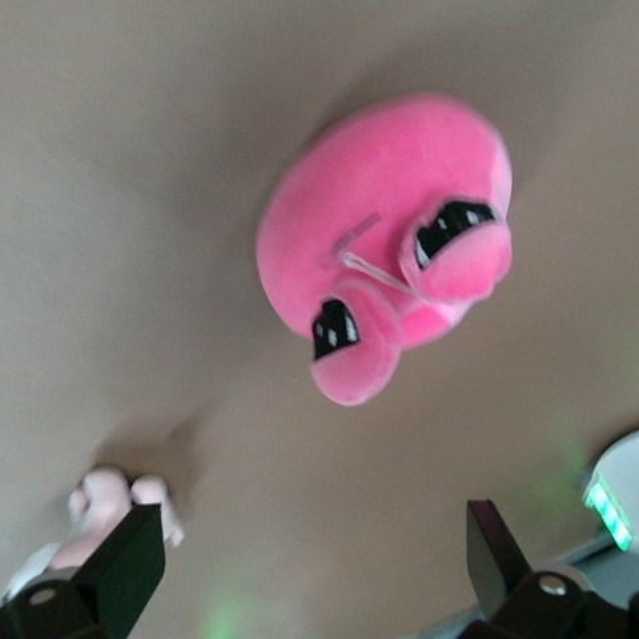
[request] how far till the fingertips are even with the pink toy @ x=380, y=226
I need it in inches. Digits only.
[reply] 5.2
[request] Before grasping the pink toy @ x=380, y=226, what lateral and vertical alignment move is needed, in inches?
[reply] right: 1.1, then up: 3.8
